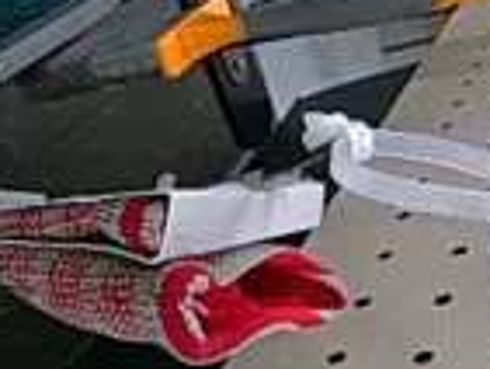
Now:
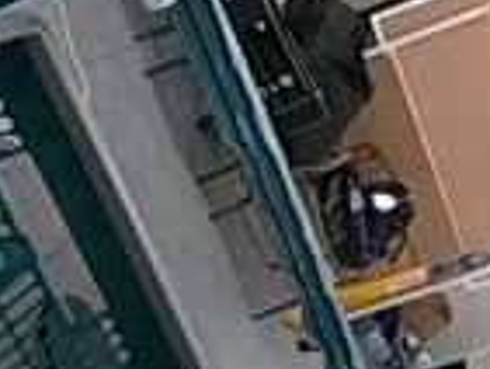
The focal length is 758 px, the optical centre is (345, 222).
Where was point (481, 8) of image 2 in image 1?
out of view
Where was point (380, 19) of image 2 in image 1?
out of view
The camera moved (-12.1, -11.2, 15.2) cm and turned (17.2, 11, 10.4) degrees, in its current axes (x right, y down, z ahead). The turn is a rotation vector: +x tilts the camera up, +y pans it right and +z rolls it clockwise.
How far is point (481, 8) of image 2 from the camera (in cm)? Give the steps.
Same point in image 1: out of view, so can't triangulate
Estimated depth ≈ 287.0 cm
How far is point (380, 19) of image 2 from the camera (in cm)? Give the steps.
Same point in image 1: out of view, so can't triangulate
Estimated depth ≈ 286.1 cm
